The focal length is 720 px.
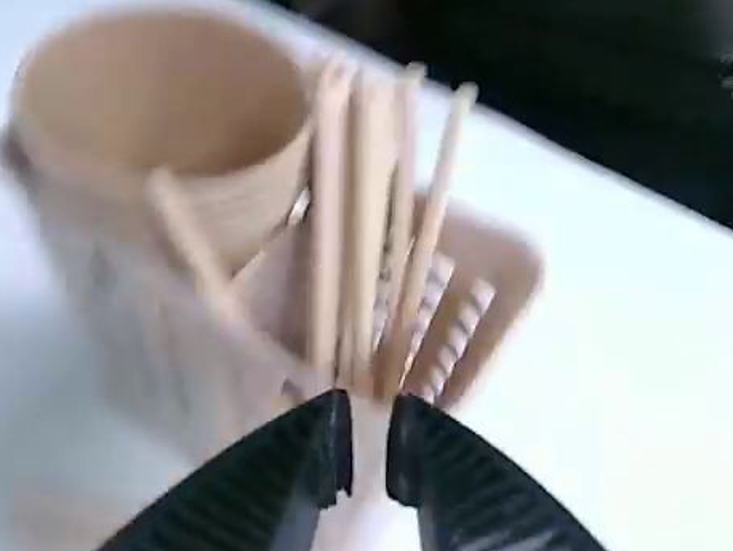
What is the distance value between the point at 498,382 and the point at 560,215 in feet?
0.396

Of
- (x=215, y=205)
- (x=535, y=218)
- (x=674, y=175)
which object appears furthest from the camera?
(x=674, y=175)

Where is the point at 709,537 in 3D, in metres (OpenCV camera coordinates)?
(0.158, 0.121, 0.326)

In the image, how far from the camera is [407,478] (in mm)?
123

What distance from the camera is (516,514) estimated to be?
0.098 meters

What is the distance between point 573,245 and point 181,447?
0.240 metres

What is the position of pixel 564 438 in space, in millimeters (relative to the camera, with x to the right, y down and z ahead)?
(95, 78, 343)

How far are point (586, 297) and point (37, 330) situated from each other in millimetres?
276

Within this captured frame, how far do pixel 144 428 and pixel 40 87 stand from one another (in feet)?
0.551

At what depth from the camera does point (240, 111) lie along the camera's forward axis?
0.758 ft

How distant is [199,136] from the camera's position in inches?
9.50

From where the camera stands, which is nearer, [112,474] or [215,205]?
[215,205]

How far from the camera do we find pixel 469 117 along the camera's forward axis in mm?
458

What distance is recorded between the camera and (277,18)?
0.504m

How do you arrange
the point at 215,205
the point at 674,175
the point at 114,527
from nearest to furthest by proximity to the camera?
the point at 215,205 < the point at 114,527 < the point at 674,175

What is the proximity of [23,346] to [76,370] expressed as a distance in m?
0.027

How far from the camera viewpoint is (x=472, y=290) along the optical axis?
0.232 meters

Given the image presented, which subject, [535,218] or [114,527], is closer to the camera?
[114,527]

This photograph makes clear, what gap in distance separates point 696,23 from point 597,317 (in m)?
0.418

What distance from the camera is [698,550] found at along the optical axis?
322mm

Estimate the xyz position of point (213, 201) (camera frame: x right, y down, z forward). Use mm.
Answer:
(-38, -19, 182)

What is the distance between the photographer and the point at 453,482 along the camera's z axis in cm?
10.6

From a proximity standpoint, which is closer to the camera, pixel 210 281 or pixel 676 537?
pixel 210 281
